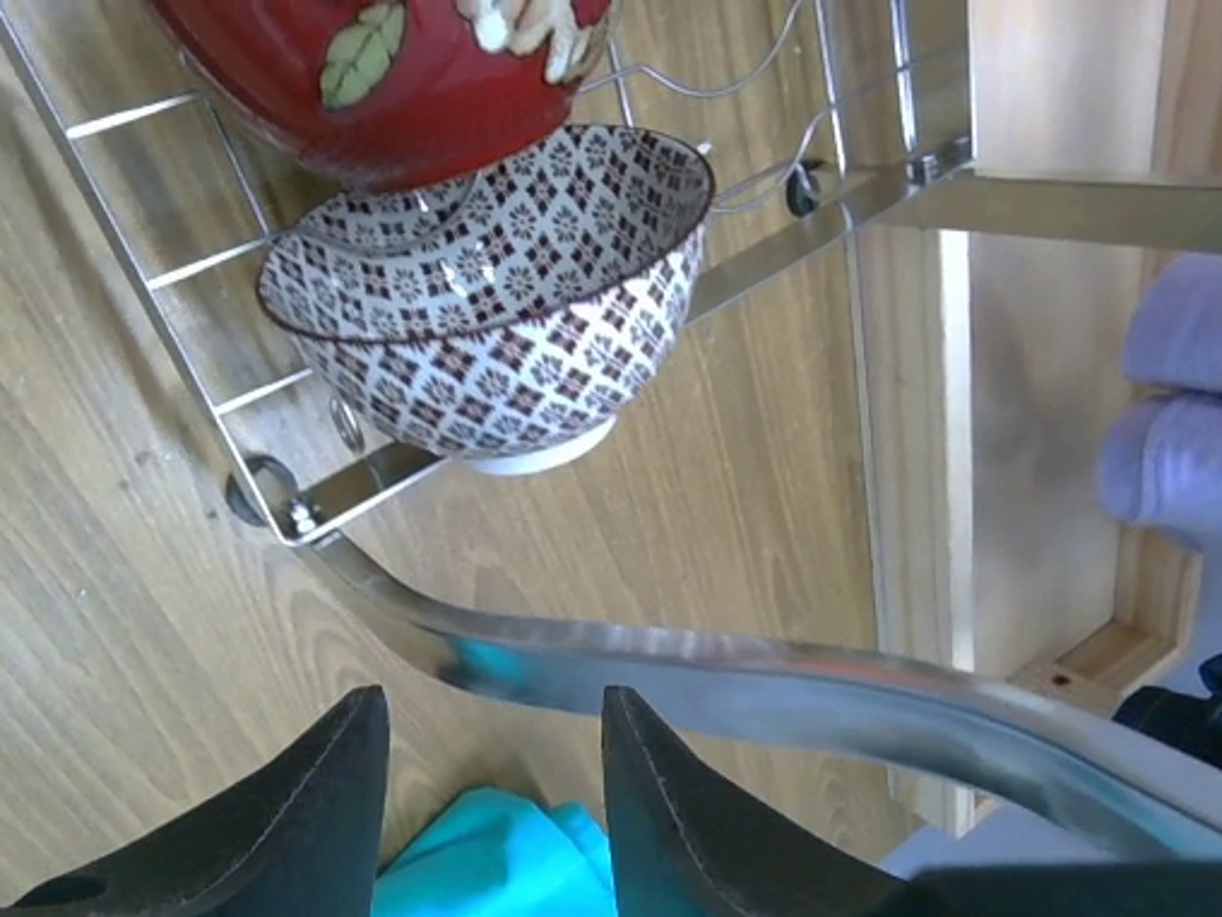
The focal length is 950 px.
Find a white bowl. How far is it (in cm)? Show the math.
Position in the image: (520, 342)
Endpoints: (311, 363), (700, 244)
Apparent span = sqrt((700 - 311)^2 + (363 - 244)^2) = 407 px
Real span ≈ 9.3 cm
Depth = focal length * real span / apparent span = 950 * 9.3 / 407 = 21.7 cm
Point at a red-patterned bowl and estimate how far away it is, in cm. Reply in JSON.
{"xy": [388, 95], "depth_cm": 18.3}
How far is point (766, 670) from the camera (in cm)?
17.2
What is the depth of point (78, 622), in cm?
31.4
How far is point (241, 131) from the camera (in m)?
0.285
